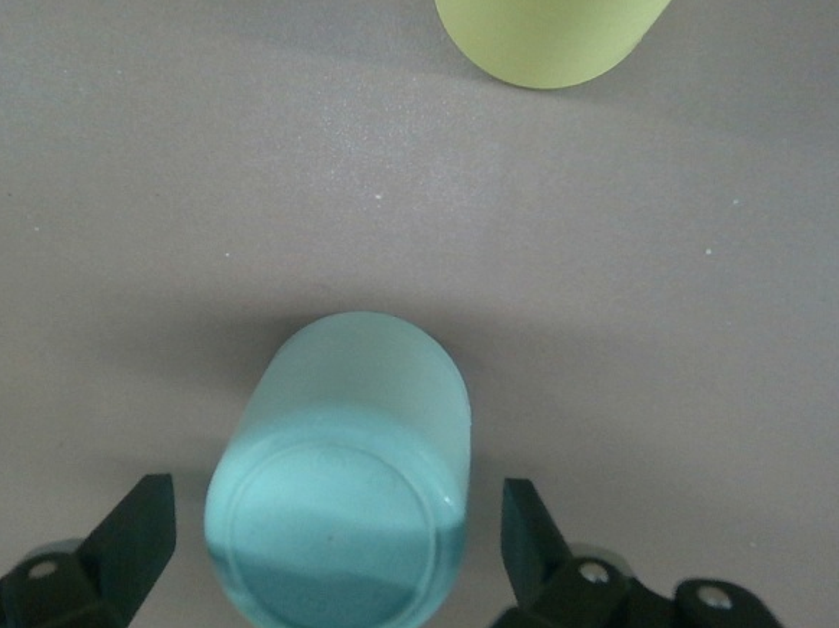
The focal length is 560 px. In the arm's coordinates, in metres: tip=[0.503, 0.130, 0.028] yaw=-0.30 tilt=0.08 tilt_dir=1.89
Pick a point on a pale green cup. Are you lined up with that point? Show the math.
Pale green cup: at (343, 506)
Where the gripper would land: (344, 493)
Offset right in the image ≈ 0.006 m
Offset up in the image ≈ 0.021 m (measured parallel to the ground, though from here the point appears below the landing spot)
Image right, in the arm's axes = (cos(yaw), sin(yaw)) = (cos(-0.30), sin(-0.30)) = (0.955, -0.296)
Image up, in the arm's axes = (-sin(yaw), cos(yaw)) = (0.296, 0.955)
Move = offset right × image right + offset up × image up = 0.006 × (0.955, -0.296) + 0.021 × (0.296, 0.955) = (0.012, 0.018) m
Goal = tip + move = (0.503, 0.130) + (0.012, 0.018) = (0.515, 0.148) m
Length of the move = √(0.012² + 0.018²) = 0.022 m
Lined up (within 0.02 m)? 0.022 ≥ 0.02, so no
